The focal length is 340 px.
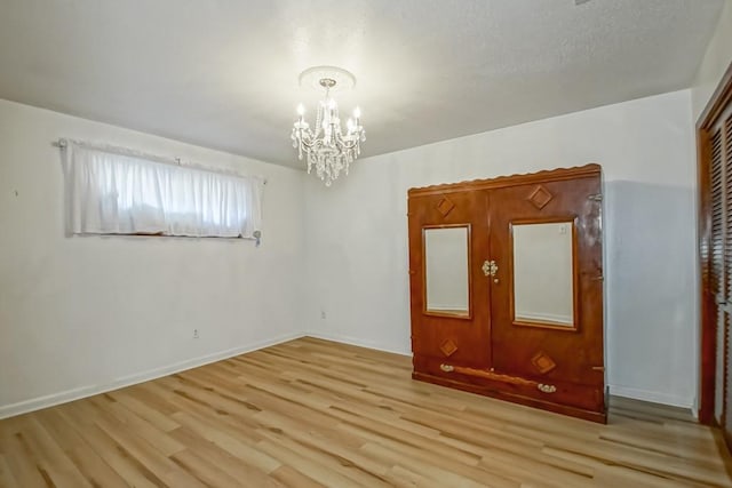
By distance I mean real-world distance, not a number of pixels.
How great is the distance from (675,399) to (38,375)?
16.4 feet

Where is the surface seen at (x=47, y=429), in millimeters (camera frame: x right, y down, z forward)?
(-2247, 1307, 2430)

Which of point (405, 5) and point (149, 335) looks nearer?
point (405, 5)

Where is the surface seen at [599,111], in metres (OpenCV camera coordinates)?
(1.99, -1.13, 2.94)

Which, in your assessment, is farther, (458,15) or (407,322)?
(407,322)

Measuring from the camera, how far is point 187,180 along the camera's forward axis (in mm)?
3721

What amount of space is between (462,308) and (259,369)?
7.20 ft

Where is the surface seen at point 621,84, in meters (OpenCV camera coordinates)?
(1.86, -1.16, 2.51)

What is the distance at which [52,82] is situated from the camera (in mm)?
2381

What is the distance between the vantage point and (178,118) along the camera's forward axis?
9.97ft

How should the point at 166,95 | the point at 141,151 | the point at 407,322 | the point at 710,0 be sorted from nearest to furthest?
the point at 710,0, the point at 166,95, the point at 141,151, the point at 407,322

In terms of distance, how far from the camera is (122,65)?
85.3 inches

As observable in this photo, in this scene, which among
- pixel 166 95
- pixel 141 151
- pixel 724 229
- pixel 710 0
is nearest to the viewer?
pixel 710 0

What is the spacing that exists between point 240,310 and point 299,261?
3.68 ft

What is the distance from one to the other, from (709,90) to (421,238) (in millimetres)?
2135

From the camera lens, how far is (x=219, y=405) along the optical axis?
2.79 m

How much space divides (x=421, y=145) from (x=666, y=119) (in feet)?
7.02

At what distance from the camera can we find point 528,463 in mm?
1962

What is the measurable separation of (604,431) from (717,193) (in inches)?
65.8

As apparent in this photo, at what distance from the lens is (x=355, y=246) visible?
15.0 feet

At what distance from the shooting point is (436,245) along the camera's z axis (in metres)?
3.20

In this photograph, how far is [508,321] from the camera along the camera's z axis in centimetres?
277

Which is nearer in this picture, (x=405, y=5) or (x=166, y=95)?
(x=405, y=5)
